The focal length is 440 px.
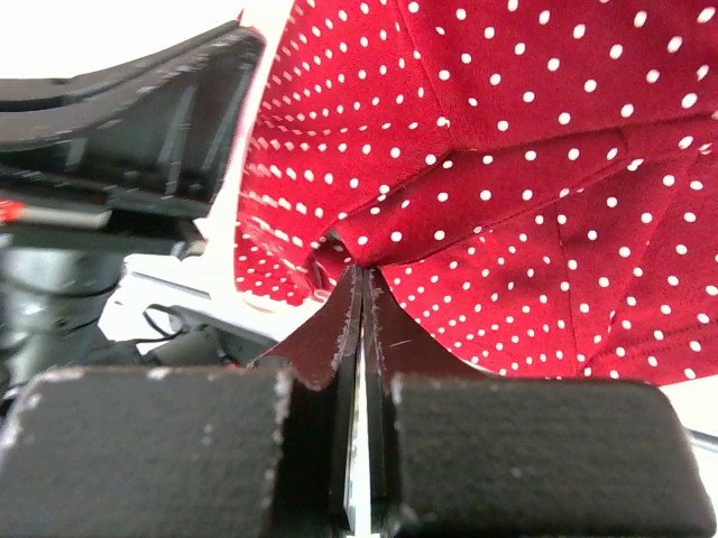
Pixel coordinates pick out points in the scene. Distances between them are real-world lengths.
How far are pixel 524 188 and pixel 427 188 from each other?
40 millimetres

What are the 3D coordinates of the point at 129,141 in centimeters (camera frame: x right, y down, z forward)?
(-9.9, -4.7, 18.5)

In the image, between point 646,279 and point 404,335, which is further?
point 646,279

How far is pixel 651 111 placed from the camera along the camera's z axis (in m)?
0.165

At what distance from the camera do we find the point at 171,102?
0.639ft

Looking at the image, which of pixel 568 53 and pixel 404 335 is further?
pixel 568 53

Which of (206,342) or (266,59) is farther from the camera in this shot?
(206,342)

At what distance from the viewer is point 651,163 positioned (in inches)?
6.98

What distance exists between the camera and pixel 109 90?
0.187 metres

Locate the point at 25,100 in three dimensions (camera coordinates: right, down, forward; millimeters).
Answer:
(-138, -62, 180)

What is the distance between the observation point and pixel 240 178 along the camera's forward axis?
234mm

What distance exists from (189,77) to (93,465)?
0.657 ft

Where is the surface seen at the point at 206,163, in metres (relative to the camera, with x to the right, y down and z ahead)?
(-0.078, -0.045, 0.216)

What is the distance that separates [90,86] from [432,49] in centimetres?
14.5

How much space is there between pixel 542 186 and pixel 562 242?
0.031m

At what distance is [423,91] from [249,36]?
8.4 cm

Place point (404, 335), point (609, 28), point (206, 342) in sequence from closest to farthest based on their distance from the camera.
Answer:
point (404, 335), point (609, 28), point (206, 342)

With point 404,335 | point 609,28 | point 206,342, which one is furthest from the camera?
point 206,342

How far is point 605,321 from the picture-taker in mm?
199

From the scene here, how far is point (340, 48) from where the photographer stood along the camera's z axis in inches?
8.24

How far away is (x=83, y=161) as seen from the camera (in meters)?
0.174

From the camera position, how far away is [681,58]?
6.09 inches

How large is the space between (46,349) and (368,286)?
0.175 metres
